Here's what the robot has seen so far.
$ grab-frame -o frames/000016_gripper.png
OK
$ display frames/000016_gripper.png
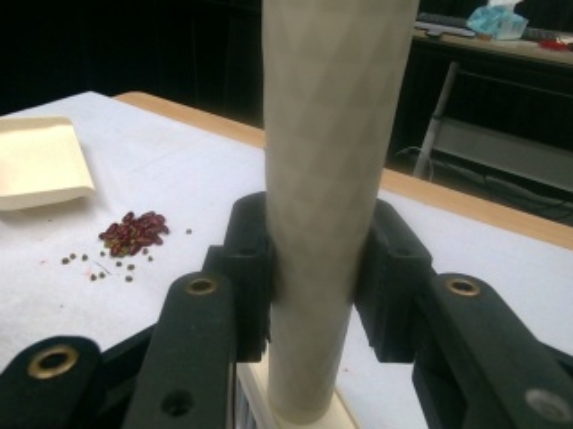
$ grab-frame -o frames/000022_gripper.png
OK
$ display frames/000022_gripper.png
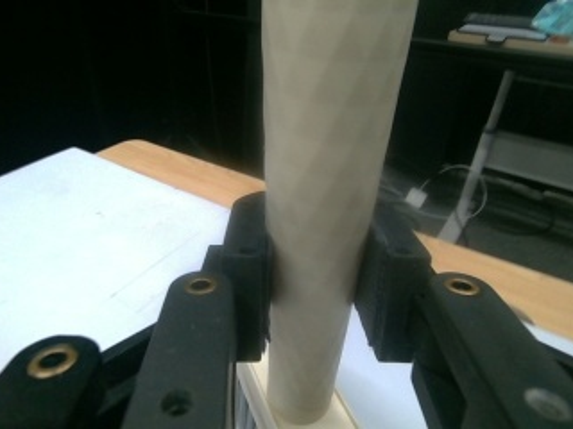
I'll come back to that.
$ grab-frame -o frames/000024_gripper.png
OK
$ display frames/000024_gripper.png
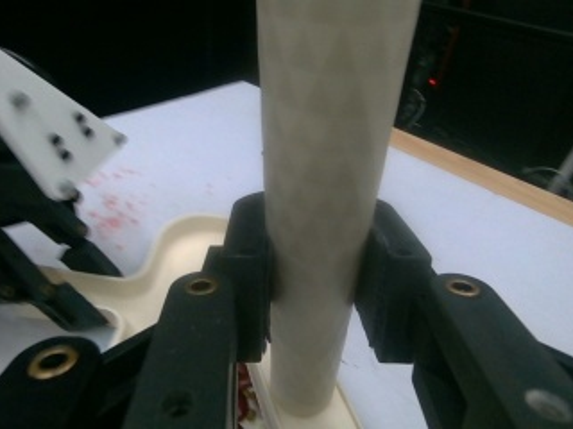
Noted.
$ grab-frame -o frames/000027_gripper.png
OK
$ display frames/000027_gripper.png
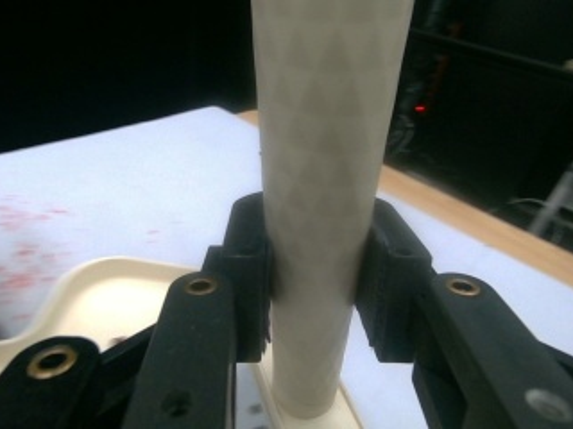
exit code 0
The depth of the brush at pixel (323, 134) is 6.6 cm.
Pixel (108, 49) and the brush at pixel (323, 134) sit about 120.8 cm from each other.
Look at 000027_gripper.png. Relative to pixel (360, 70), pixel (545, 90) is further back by 135.0 cm.
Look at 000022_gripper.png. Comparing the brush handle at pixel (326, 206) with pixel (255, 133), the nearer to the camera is the brush handle at pixel (326, 206).
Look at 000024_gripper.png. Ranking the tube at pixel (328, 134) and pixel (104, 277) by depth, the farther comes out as pixel (104, 277).
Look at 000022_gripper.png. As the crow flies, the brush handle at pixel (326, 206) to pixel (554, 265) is 163.2 cm.
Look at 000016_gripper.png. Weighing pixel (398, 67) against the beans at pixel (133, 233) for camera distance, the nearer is pixel (398, 67).
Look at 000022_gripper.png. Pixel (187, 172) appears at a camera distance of 51.1 cm.
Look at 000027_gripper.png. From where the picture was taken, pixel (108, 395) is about 6.1 cm away.
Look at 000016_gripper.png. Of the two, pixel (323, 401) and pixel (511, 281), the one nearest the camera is pixel (323, 401).
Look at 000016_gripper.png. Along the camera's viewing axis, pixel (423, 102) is 167.0 cm out.
